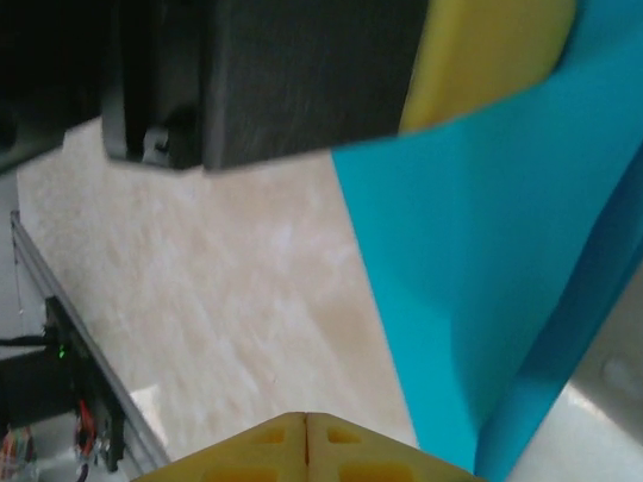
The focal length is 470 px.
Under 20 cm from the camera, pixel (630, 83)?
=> Yep
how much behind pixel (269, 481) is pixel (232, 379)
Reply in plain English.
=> By about 14.2 cm.
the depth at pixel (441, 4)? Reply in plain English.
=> Pixel (441, 4) sits about 6.9 cm away.
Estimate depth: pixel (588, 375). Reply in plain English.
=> That's 9.7 cm.
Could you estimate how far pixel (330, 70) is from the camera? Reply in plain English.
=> It's 7.3 cm away.
